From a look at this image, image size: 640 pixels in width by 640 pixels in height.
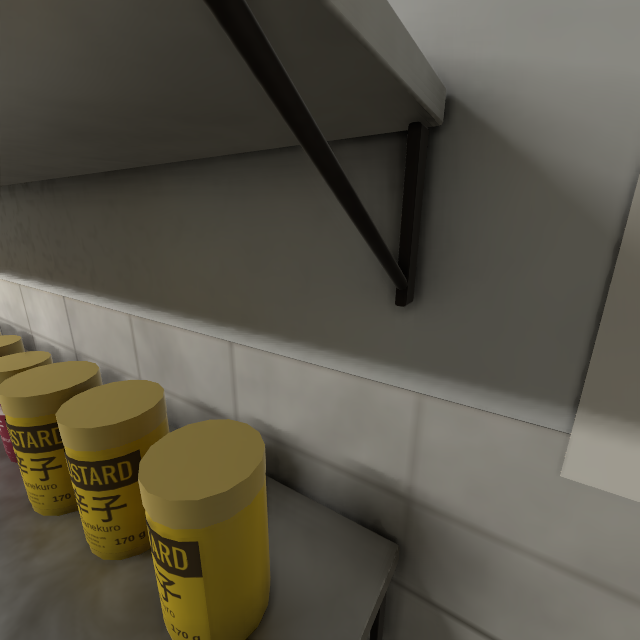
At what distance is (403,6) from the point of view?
19.7 cm

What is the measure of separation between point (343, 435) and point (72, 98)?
0.954 ft

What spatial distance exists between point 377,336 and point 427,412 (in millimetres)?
68

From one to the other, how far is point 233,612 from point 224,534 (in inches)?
2.57

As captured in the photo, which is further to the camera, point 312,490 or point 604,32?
point 312,490

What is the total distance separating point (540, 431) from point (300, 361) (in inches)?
7.43

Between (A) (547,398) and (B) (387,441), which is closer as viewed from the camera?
(A) (547,398)

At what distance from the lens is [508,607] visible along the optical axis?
253mm

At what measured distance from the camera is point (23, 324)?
70.1cm

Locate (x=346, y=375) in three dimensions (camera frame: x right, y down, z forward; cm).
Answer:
(2.3, 4.8, 28.2)

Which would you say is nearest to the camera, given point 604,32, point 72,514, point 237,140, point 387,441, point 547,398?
point 604,32

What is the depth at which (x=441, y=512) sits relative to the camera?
264 millimetres

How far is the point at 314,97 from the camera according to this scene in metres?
0.154

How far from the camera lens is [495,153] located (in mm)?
190

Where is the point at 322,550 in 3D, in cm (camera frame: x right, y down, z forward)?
(0.2, 20.1, 28.7)

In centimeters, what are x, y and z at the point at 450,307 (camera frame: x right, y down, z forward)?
(8.9, -0.9, 22.4)

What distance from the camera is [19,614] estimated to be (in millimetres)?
238

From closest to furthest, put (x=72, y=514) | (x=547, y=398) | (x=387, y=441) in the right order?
(x=547, y=398)
(x=387, y=441)
(x=72, y=514)

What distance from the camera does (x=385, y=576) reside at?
0.266 m

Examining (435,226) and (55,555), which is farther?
(55,555)

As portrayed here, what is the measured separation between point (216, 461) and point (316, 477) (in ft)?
0.511

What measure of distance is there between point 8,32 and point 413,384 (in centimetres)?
26.5

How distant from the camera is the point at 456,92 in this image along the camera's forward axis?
0.193m
